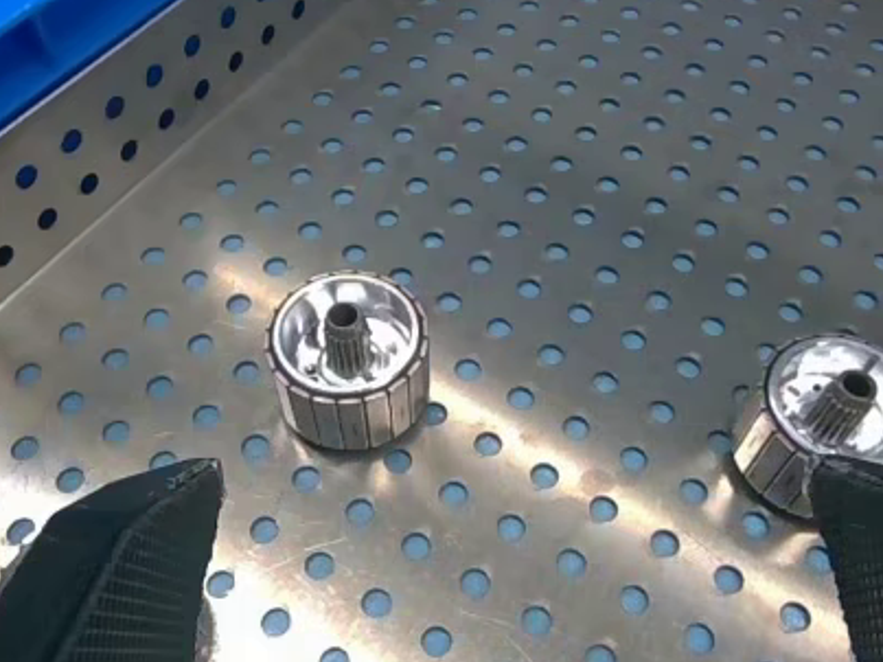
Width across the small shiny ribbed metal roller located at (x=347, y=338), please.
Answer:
About 0.041 meters.
